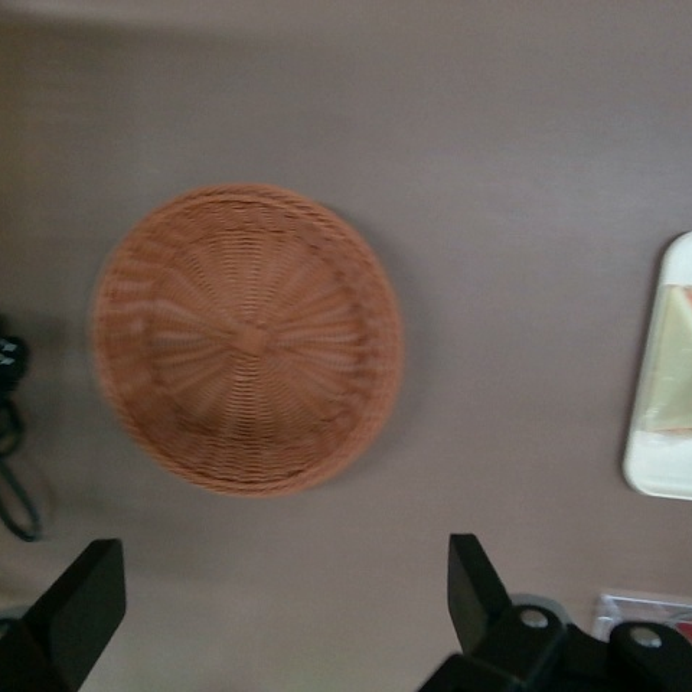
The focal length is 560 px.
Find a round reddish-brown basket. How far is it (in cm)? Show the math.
Position in the image: (248, 338)
Edges: (248, 185), (248, 495)
Apparent span = 495 − 185 = 310 px
Physical span ≈ 29.2 cm
Depth = focal length × physical span ÷ apparent span = 560 × 29.2 ÷ 310 = 52.7 cm
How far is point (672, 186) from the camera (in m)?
0.520
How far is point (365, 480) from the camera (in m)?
0.591
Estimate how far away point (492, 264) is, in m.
0.544
